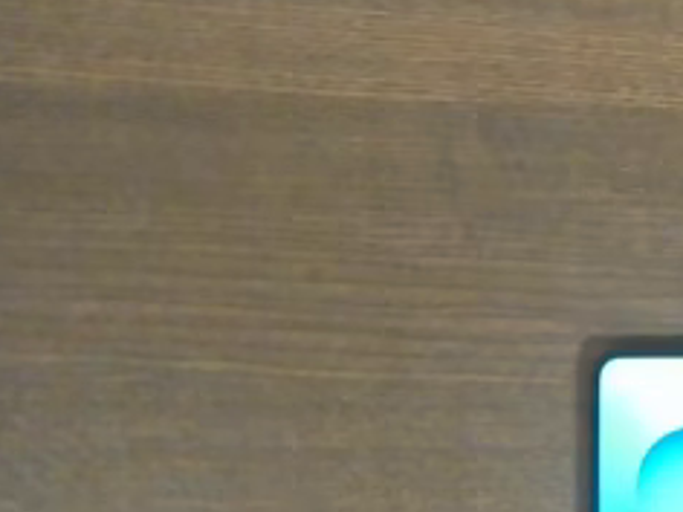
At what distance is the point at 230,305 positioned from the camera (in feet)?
1.173

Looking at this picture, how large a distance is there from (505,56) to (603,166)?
0.056 m

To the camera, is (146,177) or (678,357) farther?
(146,177)

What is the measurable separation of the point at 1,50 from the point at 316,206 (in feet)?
0.399

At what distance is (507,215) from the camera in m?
0.351

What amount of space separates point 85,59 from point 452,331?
16.3cm

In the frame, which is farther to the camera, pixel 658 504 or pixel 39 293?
pixel 39 293

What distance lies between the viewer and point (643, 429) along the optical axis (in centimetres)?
33.3

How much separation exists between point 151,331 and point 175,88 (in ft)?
0.288

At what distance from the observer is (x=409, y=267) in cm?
35.3

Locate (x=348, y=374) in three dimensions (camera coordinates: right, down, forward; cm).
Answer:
(0.4, 4.3, 35.3)

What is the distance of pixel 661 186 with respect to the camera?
1.140 feet

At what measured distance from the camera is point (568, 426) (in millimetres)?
345

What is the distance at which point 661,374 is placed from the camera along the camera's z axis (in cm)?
33.4

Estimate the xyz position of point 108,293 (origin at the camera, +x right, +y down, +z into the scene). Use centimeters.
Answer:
(-7.9, 1.4, 36.1)

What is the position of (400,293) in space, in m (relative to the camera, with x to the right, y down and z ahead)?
(0.023, 0.014, 0.353)

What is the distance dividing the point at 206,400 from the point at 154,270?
5.0cm

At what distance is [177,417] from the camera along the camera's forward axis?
1.171ft

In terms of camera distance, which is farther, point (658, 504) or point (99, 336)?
point (99, 336)

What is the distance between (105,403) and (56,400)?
1.6 centimetres

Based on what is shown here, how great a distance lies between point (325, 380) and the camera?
1.159 feet
